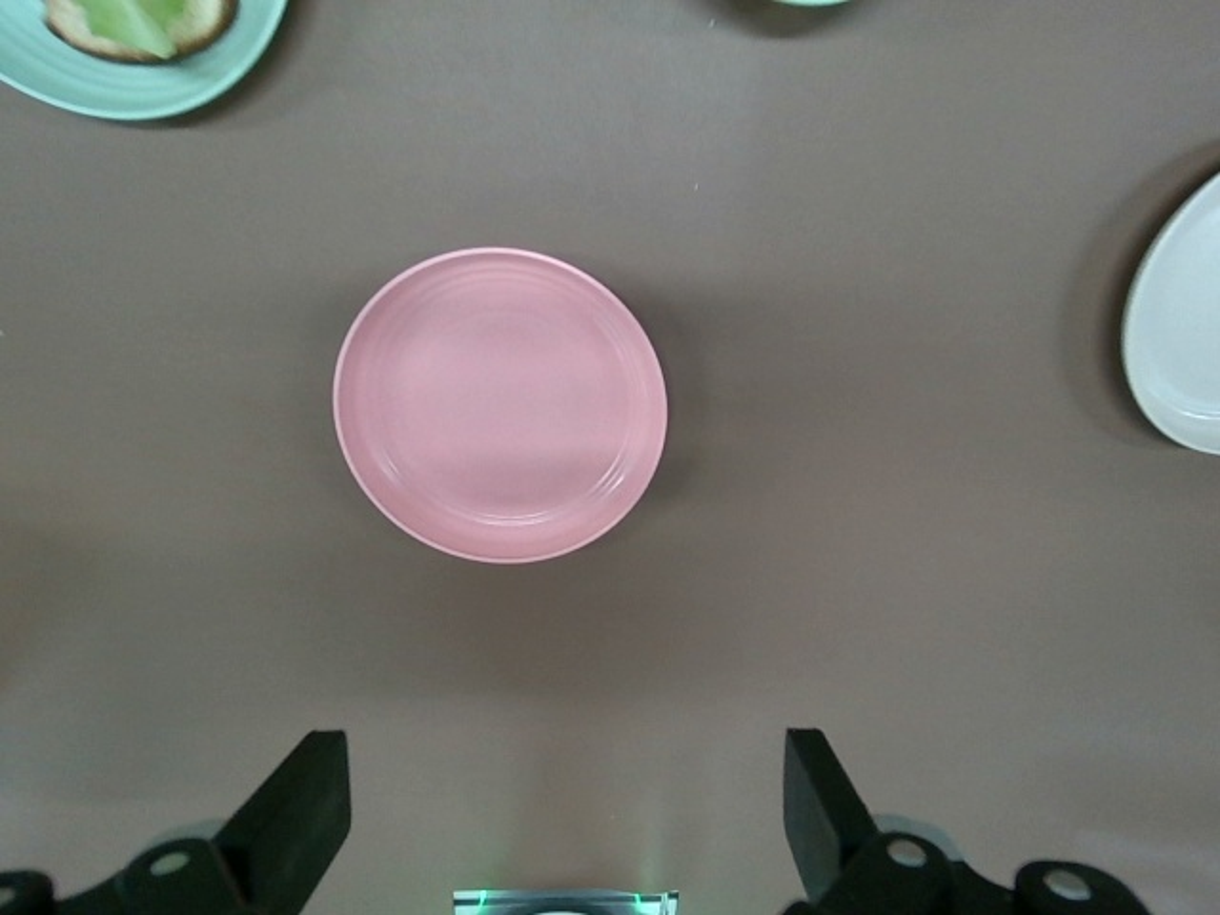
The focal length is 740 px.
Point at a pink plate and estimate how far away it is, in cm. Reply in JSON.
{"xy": [502, 386], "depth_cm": 46.0}
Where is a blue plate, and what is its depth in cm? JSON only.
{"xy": [82, 84], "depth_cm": 37.6}
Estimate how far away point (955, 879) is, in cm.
9.9
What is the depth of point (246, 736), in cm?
55.5
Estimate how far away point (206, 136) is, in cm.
40.0
